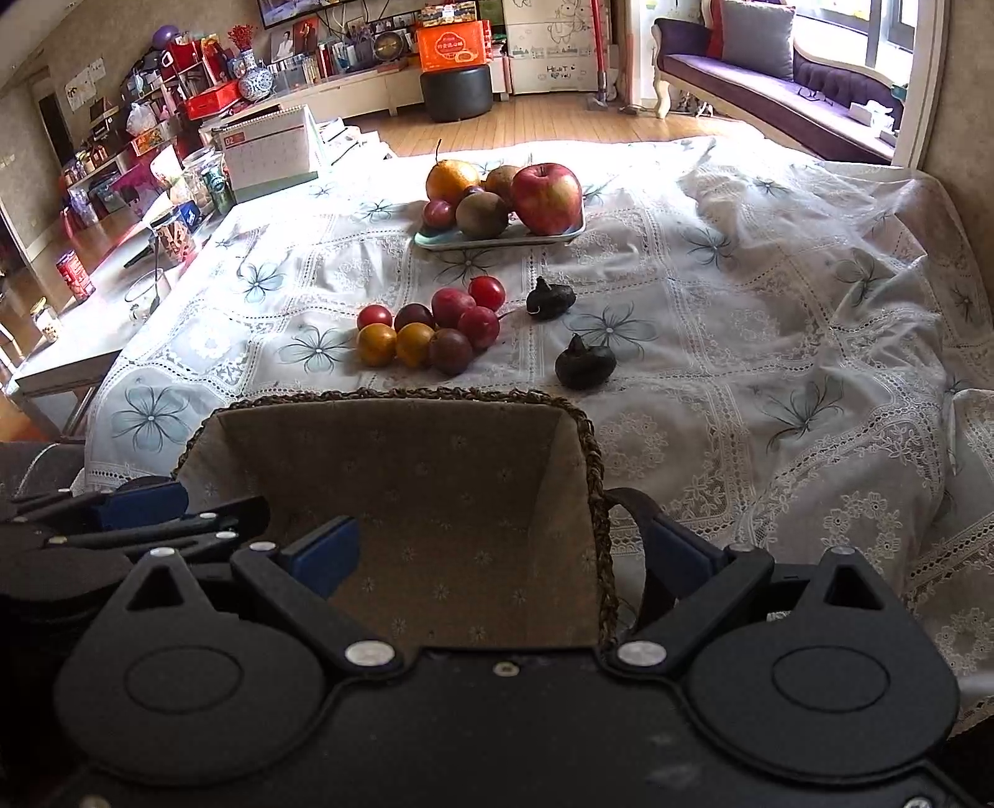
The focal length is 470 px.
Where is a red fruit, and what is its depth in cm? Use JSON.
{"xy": [488, 293], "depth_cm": 42.1}
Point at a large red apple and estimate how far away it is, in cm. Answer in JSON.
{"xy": [547, 192], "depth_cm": 42.4}
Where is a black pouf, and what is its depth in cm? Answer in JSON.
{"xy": [460, 94], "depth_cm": 206.4}
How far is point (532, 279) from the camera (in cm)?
45.2
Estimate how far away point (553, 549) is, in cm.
22.8
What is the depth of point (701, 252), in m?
0.439
